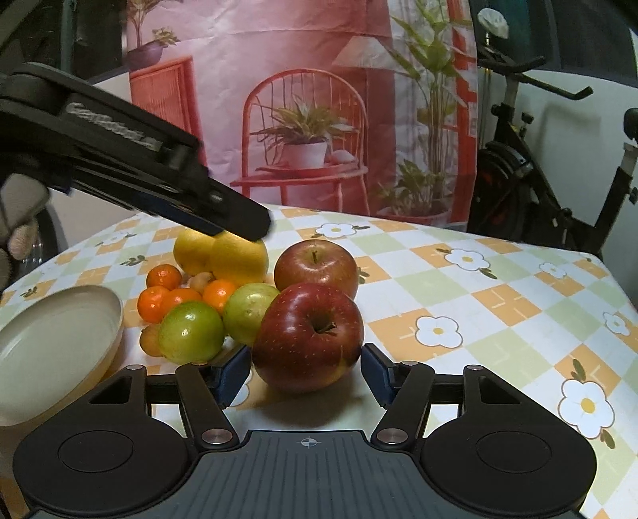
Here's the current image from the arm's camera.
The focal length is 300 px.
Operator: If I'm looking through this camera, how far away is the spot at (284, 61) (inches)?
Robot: Approx. 28.0 in.
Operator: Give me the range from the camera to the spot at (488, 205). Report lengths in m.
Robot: Approx. 1.065 m.
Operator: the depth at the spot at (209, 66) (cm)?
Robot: Approx. 67.0 cm.
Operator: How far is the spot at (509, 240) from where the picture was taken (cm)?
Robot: Approx. 100.4 cm.
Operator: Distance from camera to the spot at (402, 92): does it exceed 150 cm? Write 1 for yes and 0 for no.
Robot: 0
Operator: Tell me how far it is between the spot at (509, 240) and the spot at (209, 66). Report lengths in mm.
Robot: Approx. 1243 mm.
